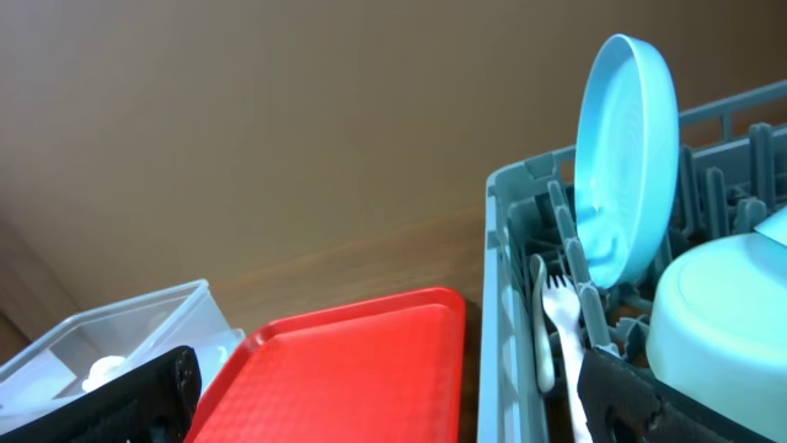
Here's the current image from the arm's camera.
Gripper-view vertical move to the red tray @ (342, 374): Down.
the light blue plate @ (627, 139) fingertip range: 31 centimetres.
fingertip-to-white plastic fork @ (558, 294) distance: 25 centimetres.
TCP advance needed to reach the red tray @ (342, 374): 23 centimetres.
